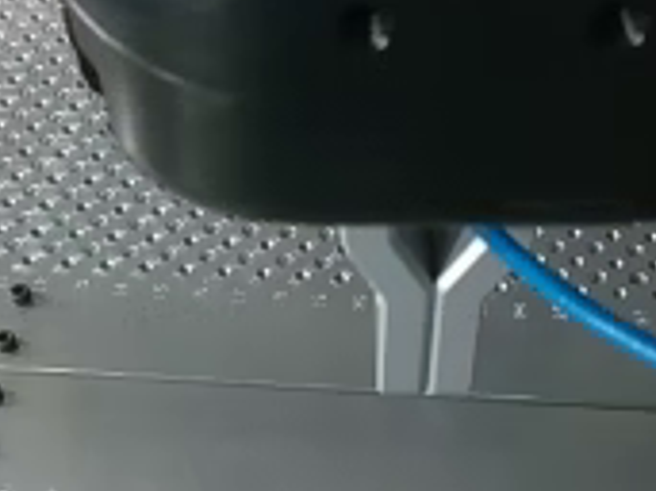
Query: From this vantage point, how far off is the surface at [70, 74], in meters?
Result: Roughly 0.698 m
Query: Which one is closer to the lens, the surface at [178, 220] or the surface at [209, 466], in this image?
Result: The surface at [209, 466]
Query: Find the distance between the surface at [70, 370] and the camera. (Unit: meters)
Result: Roughly 0.548 m
Query: Could you estimate how far the surface at [24, 347] is from the camera, in meters?
Result: Roughly 0.557 m
Query: How far does the camera sit from the surface at [654, 412], in meters?
Result: Roughly 0.533 m
